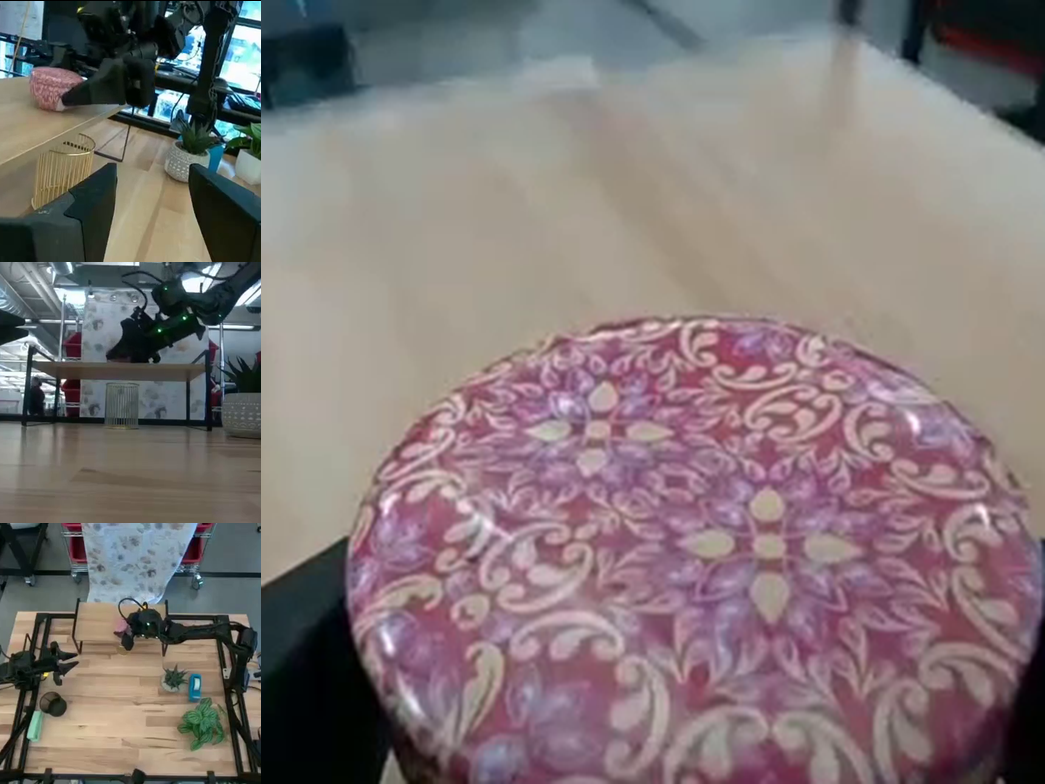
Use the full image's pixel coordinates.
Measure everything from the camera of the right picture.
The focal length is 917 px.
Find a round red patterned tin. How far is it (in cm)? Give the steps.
Position in the image: (693, 596)
Endpoints: (349, 617), (1040, 617)
Span in pixels = 1040 - 349 = 691 px
Real span ≈ 6.4 cm
Distance = focal length * real span / span in pixels = 917 * 6.4 / 691 = 8.5 cm
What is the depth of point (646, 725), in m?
0.077
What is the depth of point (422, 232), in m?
0.510
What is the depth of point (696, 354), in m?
0.113
